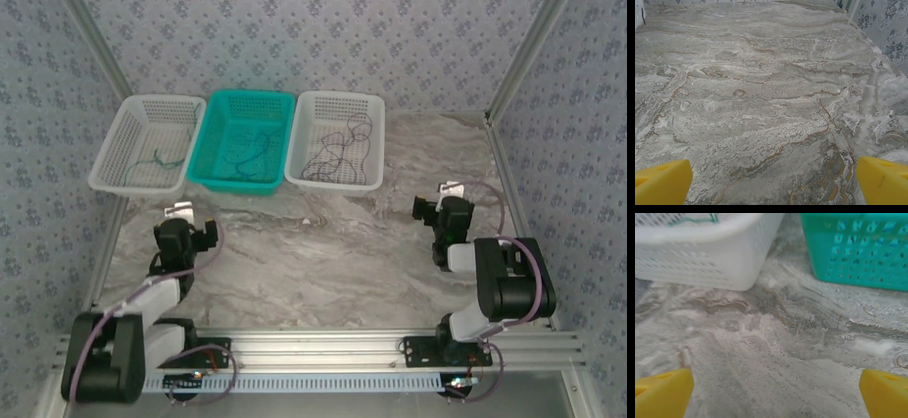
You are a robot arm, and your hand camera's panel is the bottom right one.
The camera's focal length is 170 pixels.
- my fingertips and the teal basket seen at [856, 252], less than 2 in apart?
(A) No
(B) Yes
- A
